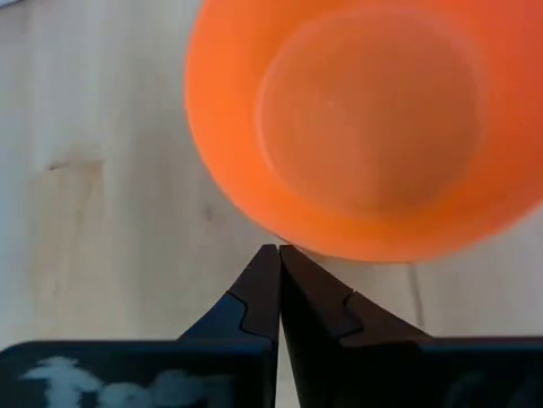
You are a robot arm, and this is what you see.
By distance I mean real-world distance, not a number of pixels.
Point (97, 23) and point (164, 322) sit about 15.6 cm from each other.
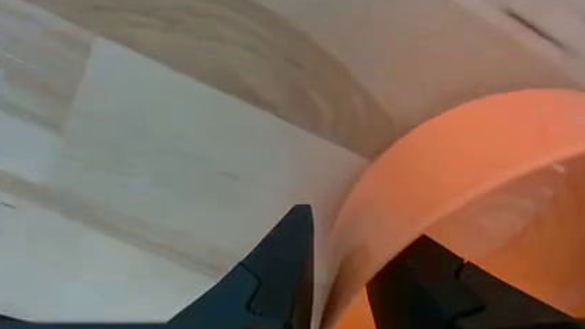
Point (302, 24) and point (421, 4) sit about 2.7 cm from each other.
